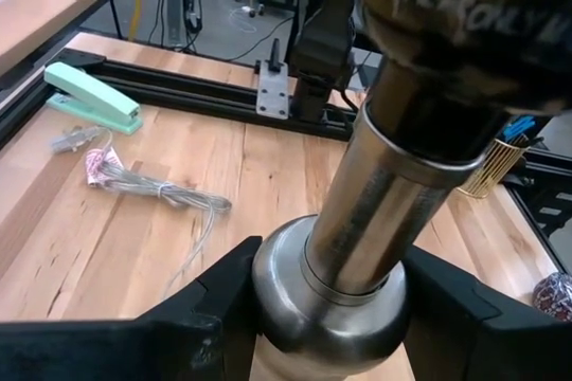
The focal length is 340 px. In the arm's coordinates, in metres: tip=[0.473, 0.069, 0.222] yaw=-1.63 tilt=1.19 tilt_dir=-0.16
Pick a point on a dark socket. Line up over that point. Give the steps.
Dark socket: at (487, 64)
Going straight down, the gripper lands: below the image
Gap right in the image ≈ -0.005 m
Gap up in the image ≈ -0.029 m (as if seen from straight overhead; perspective puts the point's pixel above the landing spot)
Image right, in the arm's axes = (cos(yaw), sin(yaw)) = (cos(-1.63), sin(-1.63)) = (-0.059, -0.998)
Image up, in the arm's axes = (-sin(yaw), cos(yaw)) = (0.998, -0.059)
Move = gap right * image right + gap up * image up = -0.005 * (-0.059, -0.998) + (-0.029) * (0.998, -0.059) = (-0.029, 0.007) m
Target = tip + move = (0.473, 0.069) + (-0.029, 0.007) = (0.444, 0.076) m
Length of the move = sqrt((-0.029)^2 + 0.007^2) = 0.030 m
Lined up already (within 0.02 m)? 0.030 >= 0.02, so no
